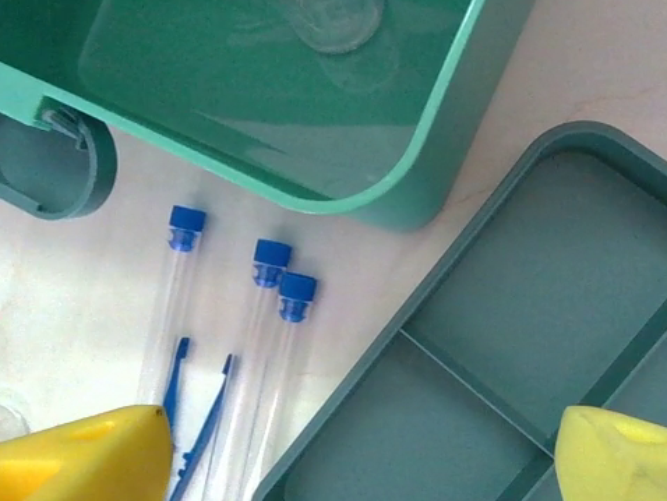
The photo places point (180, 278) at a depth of 267 millimeters.
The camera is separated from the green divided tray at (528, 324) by 221 millimeters.
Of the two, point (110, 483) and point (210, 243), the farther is point (210, 243).
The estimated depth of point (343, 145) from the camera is 248 millimeters.
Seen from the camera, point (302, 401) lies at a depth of 247 millimeters.
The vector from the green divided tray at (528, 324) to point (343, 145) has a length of 111 millimeters.
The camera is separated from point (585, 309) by 216 millimeters.
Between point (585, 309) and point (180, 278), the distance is 182 millimeters.
